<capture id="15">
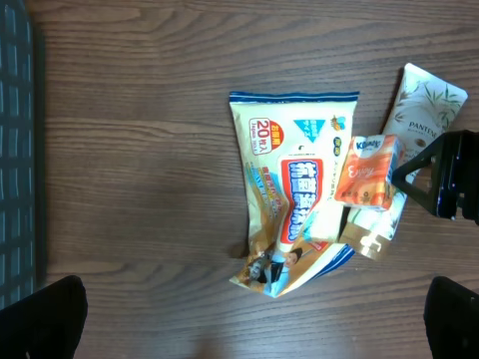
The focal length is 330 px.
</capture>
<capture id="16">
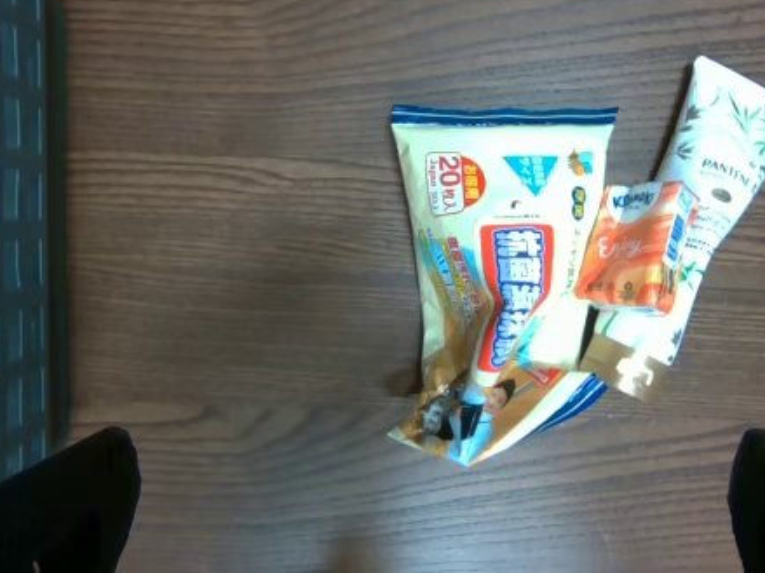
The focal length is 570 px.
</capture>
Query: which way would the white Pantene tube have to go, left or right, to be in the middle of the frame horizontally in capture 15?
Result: left
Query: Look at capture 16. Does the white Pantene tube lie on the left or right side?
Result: right
